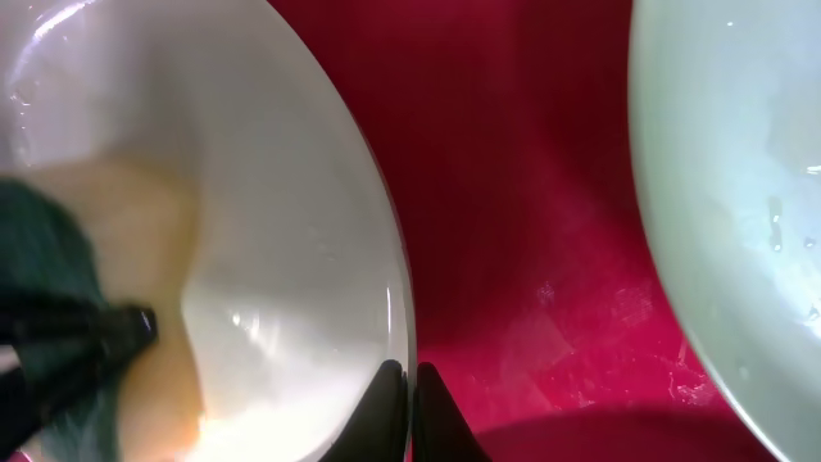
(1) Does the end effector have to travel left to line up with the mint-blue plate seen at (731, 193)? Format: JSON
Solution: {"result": false}
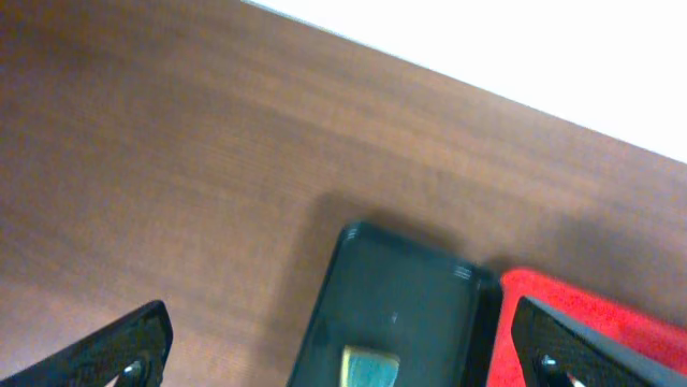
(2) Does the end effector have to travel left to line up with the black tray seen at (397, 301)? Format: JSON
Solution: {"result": false}
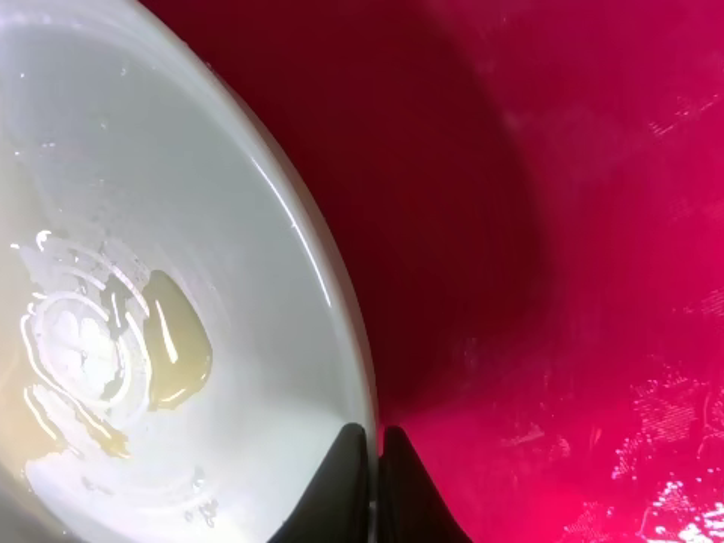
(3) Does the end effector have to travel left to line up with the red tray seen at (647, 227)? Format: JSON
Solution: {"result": false}
